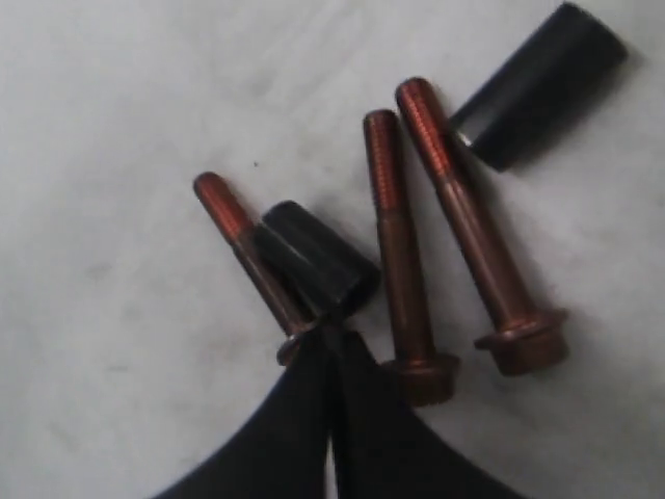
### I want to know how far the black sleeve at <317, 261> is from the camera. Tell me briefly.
The distance from the camera to the black sleeve at <317, 261> is 132 mm.

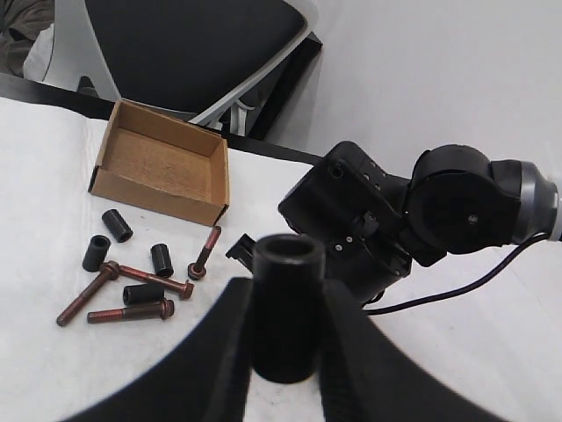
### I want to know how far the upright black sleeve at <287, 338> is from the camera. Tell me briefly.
The distance from the camera to the upright black sleeve at <287, 338> is 107 mm.

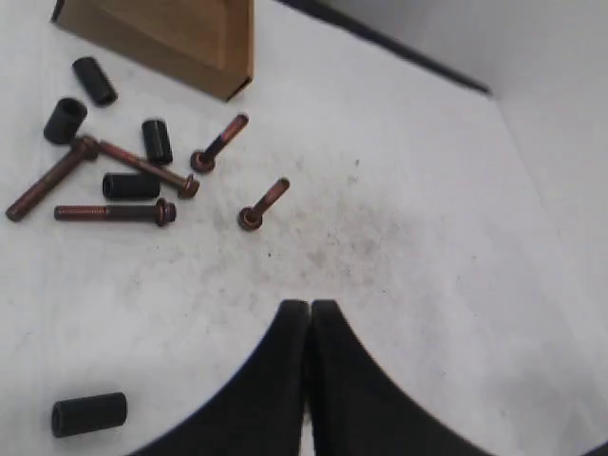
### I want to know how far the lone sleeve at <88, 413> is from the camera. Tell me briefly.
The distance from the camera to the lone sleeve at <88, 413> is 240 mm.

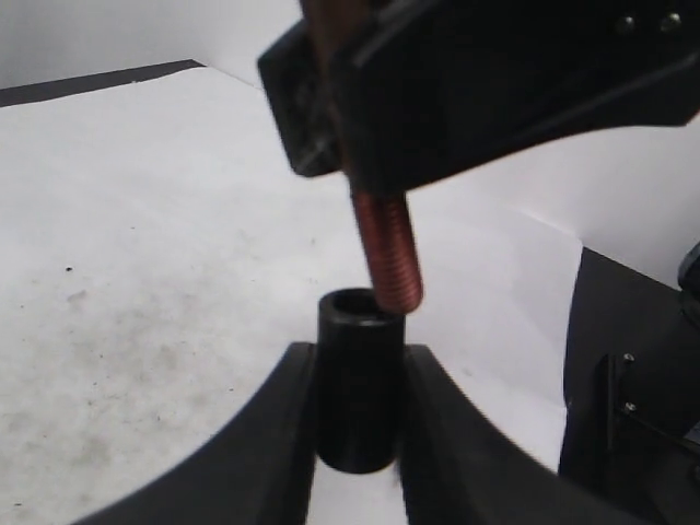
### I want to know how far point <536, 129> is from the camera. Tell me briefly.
The distance from the camera to point <536, 129> is 88 mm.

